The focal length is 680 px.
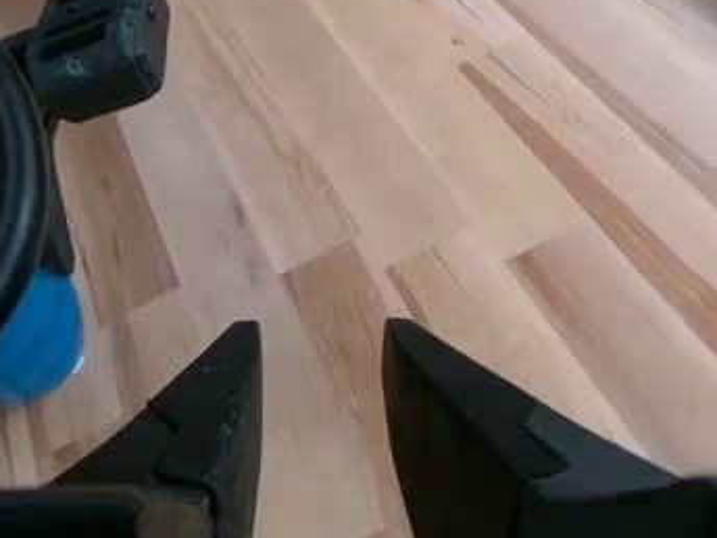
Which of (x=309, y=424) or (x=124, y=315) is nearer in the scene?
(x=309, y=424)

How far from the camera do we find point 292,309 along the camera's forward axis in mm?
307

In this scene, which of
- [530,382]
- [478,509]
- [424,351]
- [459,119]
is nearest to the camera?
[478,509]

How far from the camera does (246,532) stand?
0.286 ft

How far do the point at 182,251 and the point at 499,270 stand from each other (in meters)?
0.15

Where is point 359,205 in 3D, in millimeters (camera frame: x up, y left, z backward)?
(31, 1, -331)

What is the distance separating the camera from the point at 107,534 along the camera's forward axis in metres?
0.04

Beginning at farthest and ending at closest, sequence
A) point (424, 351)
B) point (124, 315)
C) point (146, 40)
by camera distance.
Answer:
1. point (124, 315)
2. point (146, 40)
3. point (424, 351)

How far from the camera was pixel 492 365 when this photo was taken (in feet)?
0.94

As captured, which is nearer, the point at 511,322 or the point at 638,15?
the point at 511,322

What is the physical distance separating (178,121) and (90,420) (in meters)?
0.17

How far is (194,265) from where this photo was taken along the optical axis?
1.066ft

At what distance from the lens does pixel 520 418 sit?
7.7cm

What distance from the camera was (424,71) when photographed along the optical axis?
36.8 centimetres

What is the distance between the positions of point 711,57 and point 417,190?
6.17 inches

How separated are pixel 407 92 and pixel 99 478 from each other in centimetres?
32.8

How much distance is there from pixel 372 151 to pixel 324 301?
3.40 inches

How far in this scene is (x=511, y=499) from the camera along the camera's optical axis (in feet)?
0.22

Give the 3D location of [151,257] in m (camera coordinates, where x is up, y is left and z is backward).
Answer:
(0.006, 0.104, -0.330)

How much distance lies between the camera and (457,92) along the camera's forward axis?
0.36 m

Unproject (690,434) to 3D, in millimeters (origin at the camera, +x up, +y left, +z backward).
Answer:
(-59, -117, -265)

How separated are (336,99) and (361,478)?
0.654ft

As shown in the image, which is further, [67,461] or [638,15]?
[638,15]
